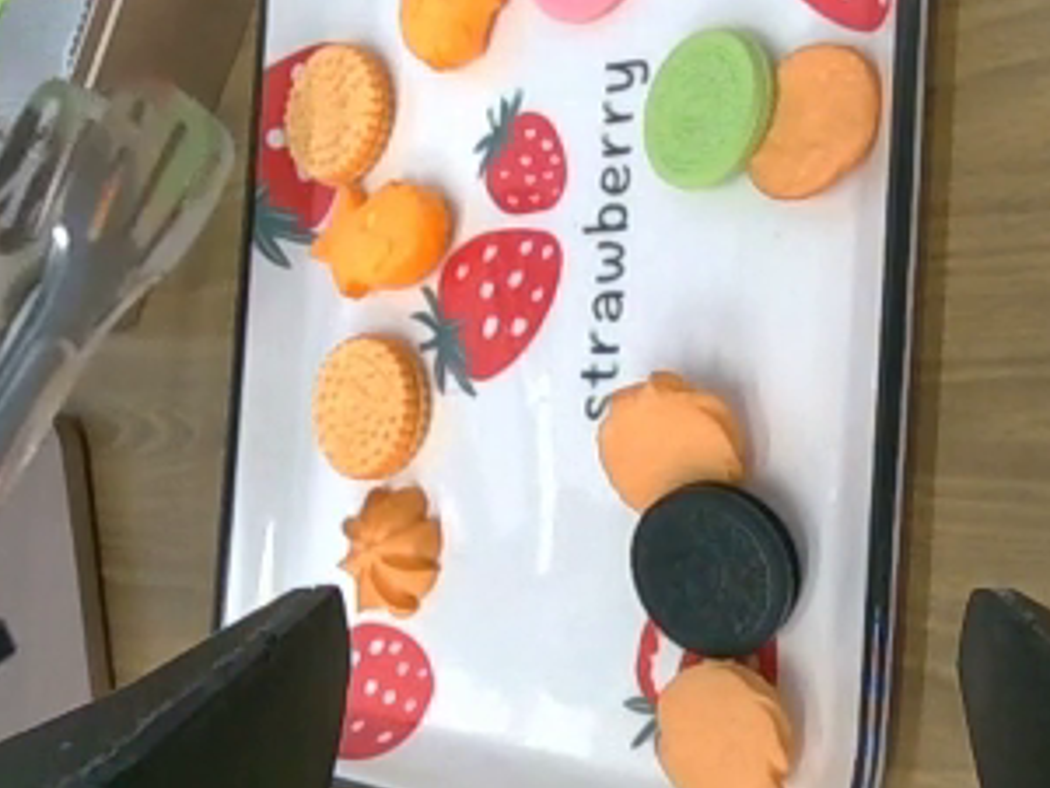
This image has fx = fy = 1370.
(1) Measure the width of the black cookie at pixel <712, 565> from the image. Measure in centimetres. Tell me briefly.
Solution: Looks like 4.6 cm.
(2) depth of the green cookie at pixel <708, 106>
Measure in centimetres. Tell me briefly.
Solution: It's roughly 37.5 cm from the lens.
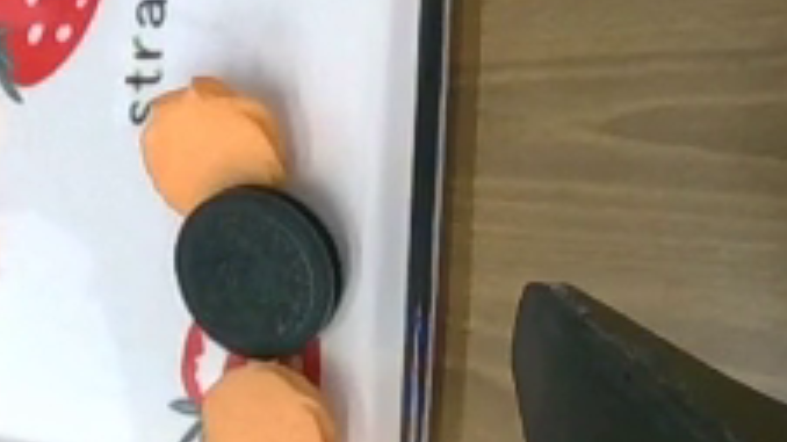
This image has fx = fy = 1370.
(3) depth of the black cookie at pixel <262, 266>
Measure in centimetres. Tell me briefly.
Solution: It's roughly 35.3 cm from the lens.
